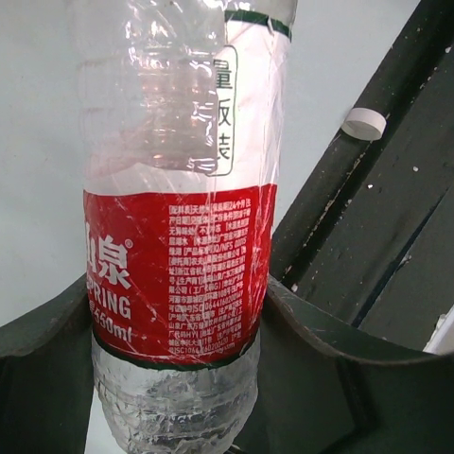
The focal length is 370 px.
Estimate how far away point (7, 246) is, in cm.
26.2
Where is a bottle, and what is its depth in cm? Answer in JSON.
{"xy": [182, 78], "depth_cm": 7.2}
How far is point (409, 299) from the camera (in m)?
0.283
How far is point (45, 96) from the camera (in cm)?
25.5
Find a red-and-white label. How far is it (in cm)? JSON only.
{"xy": [179, 260], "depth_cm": 8.3}
